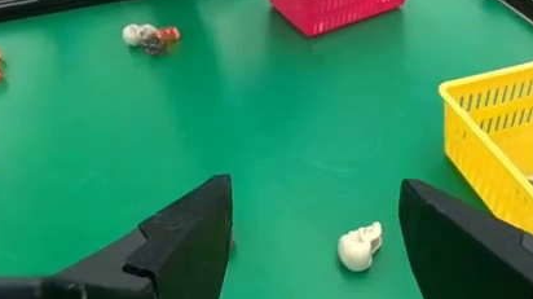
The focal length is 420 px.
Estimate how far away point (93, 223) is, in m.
0.286
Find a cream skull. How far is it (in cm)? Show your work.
Pixel: (360, 242)
Edge pixels: (339, 257), (380, 242)
Size in pixels = √((380 - 339)² + (257 - 242)²) = 44 px
True size ≈ 2.6 cm
Depth = focal length × true size / size in pixels = 420 × 2.6 / 44 = 24.8 cm
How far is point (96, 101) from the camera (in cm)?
38.1
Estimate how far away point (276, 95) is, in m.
0.374
